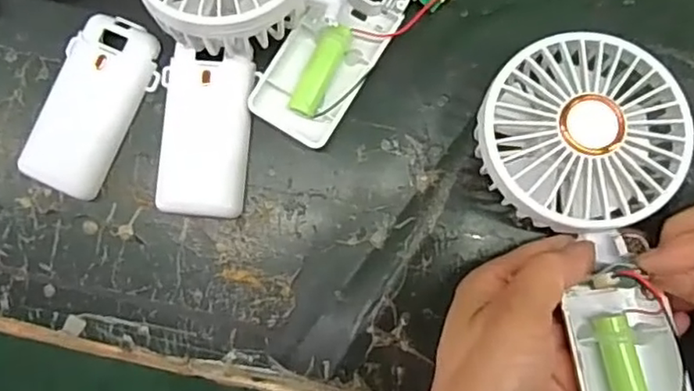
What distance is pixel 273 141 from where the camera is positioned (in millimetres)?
318

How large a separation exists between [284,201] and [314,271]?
38 mm

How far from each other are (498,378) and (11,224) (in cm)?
25.0

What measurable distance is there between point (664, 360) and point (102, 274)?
0.267 metres

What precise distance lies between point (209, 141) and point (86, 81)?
71 mm

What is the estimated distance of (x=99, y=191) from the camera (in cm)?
31.6

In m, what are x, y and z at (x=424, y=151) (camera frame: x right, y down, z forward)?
(0.038, -0.023, 0.319)

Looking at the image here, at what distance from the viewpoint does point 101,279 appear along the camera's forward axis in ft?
1.023

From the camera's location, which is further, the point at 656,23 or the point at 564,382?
the point at 656,23

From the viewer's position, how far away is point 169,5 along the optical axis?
0.271 metres

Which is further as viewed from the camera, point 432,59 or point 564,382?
point 432,59

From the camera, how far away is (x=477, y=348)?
0.251 metres

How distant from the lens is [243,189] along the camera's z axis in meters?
0.313

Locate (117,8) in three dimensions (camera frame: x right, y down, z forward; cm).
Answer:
(-12.2, -9.9, 32.0)

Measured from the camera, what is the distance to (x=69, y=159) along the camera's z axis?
310 millimetres

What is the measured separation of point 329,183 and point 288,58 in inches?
2.62

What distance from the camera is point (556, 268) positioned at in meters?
0.262

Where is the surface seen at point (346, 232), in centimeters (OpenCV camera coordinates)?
(-0.2, 1.8, 31.6)

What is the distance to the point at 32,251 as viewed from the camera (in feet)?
1.034
